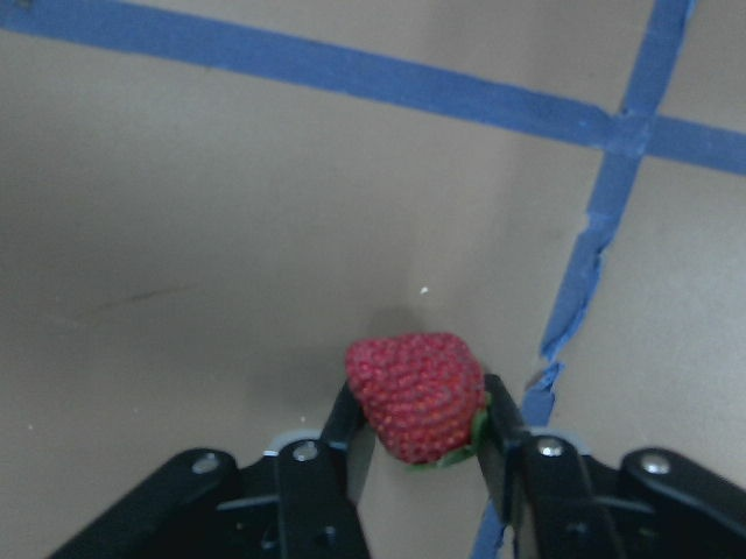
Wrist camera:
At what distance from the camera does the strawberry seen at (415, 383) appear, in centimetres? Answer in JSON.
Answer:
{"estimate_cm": 13}
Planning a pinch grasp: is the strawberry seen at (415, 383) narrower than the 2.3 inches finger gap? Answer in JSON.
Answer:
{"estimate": true}
